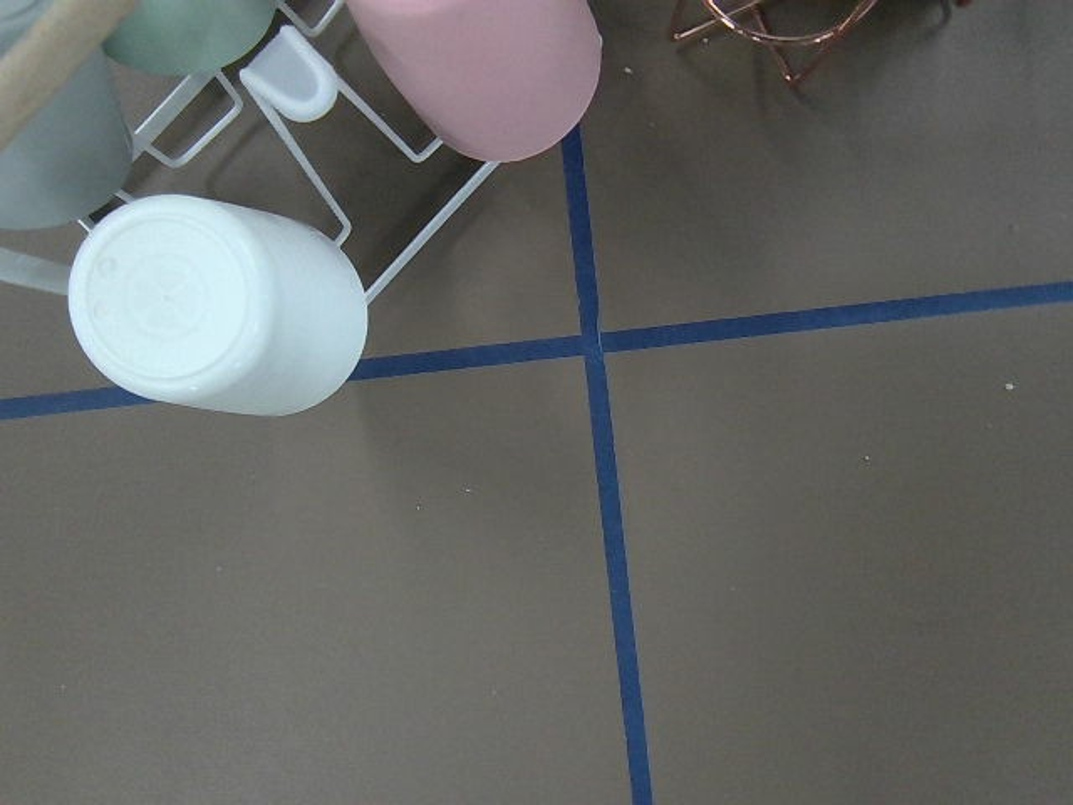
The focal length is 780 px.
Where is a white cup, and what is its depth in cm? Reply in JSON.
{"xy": [213, 306], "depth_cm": 20.7}
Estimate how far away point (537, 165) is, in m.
0.364
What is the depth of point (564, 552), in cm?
37.2
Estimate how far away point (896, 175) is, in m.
0.365
